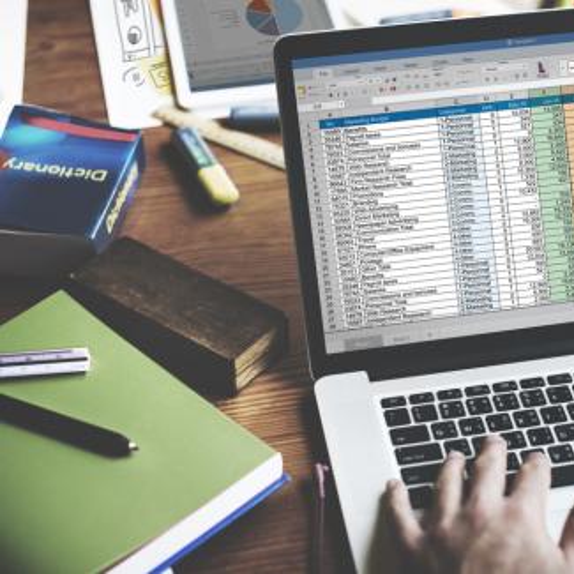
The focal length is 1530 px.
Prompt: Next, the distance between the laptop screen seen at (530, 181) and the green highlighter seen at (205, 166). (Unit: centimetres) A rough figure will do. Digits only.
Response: 31

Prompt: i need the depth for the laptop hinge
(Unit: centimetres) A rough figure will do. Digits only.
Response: 112

